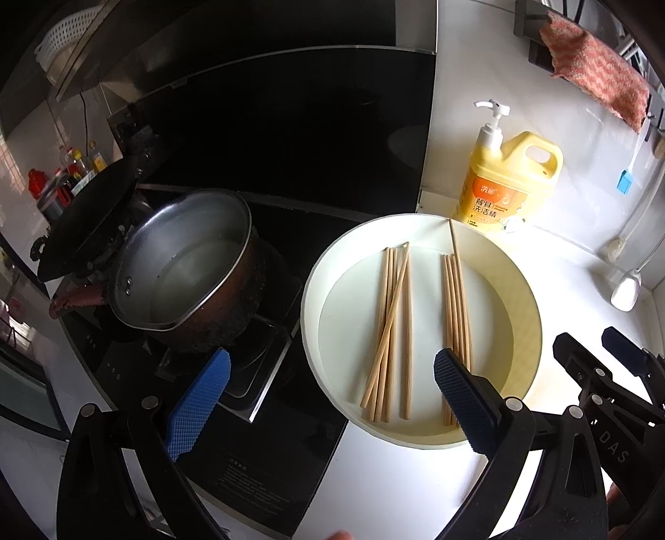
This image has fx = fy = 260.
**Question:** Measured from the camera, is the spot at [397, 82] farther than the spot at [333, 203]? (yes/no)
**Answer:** No

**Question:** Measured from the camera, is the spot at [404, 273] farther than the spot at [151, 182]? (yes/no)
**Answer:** No

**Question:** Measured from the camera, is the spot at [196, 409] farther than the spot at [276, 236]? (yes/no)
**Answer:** No

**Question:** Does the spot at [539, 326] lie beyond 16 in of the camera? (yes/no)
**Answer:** No

